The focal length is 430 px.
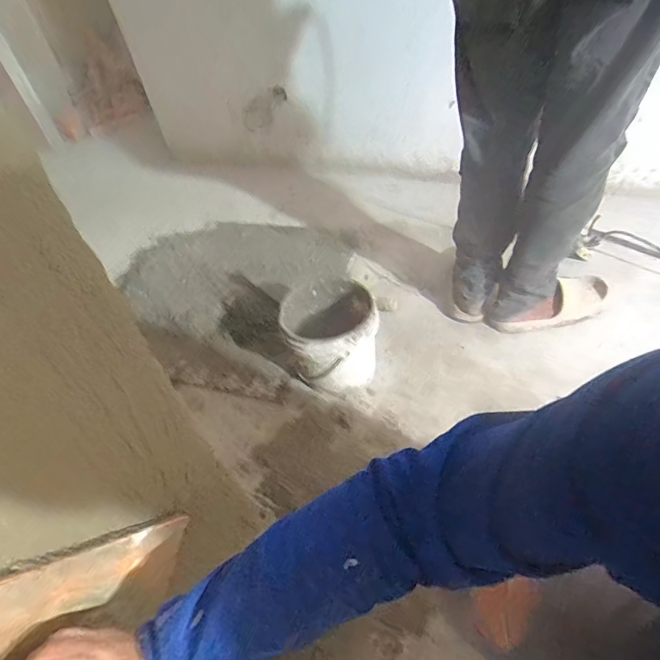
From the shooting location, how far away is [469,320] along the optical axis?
3.363ft

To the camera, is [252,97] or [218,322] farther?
[252,97]

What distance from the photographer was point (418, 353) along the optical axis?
38.98 inches

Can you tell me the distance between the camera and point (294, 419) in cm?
90.5

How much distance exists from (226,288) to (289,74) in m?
0.848

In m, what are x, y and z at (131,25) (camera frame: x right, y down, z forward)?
(-0.761, -1.171, 1.640)

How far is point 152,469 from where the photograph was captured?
1.237 ft

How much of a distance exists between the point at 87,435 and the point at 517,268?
2.727ft

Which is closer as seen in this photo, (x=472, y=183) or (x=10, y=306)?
(x=10, y=306)

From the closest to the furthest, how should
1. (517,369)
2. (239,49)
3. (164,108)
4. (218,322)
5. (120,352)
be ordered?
(120,352), (517,369), (218,322), (239,49), (164,108)

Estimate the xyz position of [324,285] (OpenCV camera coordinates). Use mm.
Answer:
(-13, -101, 957)

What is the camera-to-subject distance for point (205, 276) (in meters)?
1.257

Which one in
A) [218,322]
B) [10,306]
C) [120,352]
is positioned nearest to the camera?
[10,306]

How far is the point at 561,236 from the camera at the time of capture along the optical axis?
0.788 meters

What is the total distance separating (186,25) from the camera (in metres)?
1.537

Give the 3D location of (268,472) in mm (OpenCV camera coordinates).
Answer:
(-120, 278, 833)

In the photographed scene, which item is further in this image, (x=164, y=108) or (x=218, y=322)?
(x=164, y=108)

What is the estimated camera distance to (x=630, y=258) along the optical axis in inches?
41.82

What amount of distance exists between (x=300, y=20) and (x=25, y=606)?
1.567 m

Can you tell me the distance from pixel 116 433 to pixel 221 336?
0.767 metres

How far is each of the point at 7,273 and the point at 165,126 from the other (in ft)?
6.608

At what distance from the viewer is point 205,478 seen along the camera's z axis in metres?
0.449

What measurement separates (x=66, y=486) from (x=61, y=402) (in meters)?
0.067
